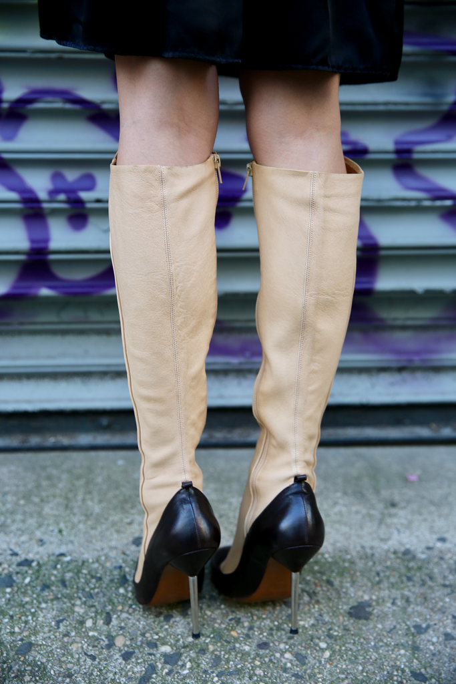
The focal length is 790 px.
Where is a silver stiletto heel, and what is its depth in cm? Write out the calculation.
Position in the image: (294, 601)
Endpoints: (293, 633), (295, 572)
Apparent size = sqrt((295 - 293)^2 + (633 - 572)^2) = 61 px
Real size: about 6.5 cm
Depth = focal length * real size / apparent size = 790 * 6.5 / 61 = 84.2 cm
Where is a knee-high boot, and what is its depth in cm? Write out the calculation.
Position in the image: (167, 357)
Endpoints: (161, 168), (174, 599)
Apparent size = sqrt((174 - 161)^2 + (599 - 168)^2) = 431 px
Real size: about 43.1 cm
Depth = focal length * real size / apparent size = 790 * 43.1 / 431 = 79.0 cm
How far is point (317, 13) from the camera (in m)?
0.72
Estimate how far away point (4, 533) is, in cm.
104.5
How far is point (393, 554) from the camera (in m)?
1.03
